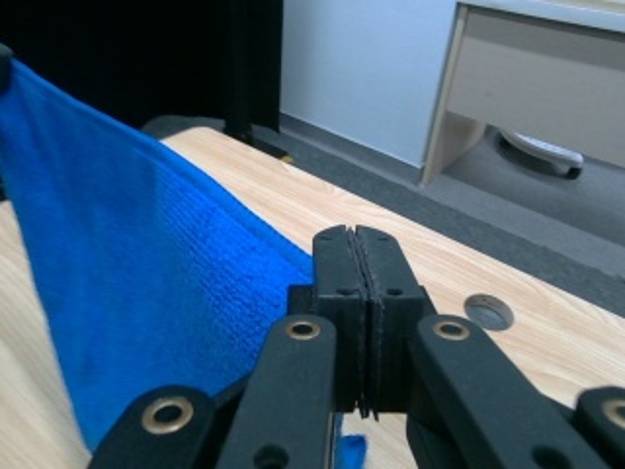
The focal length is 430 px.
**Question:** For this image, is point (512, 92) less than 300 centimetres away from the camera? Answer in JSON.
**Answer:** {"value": true}

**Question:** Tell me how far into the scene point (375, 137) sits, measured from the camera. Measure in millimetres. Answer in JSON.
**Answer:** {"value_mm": 1750}

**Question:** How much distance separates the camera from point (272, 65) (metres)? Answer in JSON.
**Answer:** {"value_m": 1.662}

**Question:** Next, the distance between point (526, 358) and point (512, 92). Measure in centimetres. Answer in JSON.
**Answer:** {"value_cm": 120.7}

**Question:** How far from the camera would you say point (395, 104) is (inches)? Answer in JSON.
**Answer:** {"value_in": 63.7}

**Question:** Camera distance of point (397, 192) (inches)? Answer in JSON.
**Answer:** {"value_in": 65.2}

